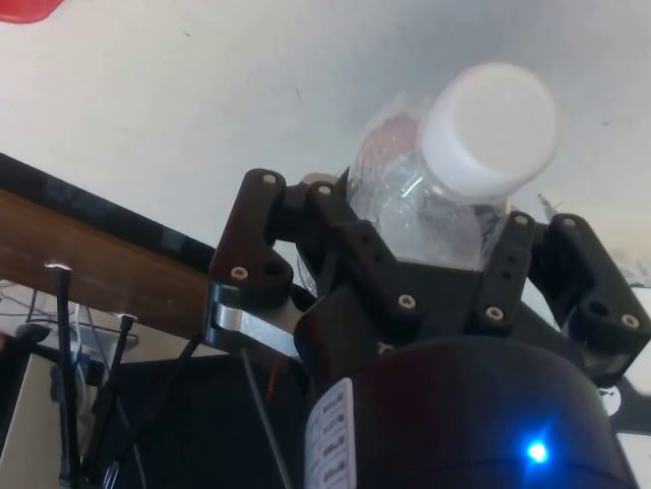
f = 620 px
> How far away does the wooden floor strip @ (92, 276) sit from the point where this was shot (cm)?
101.3 centimetres
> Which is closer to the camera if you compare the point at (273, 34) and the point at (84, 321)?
the point at (273, 34)
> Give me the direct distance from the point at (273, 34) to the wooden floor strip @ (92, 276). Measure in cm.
74.2 centimetres
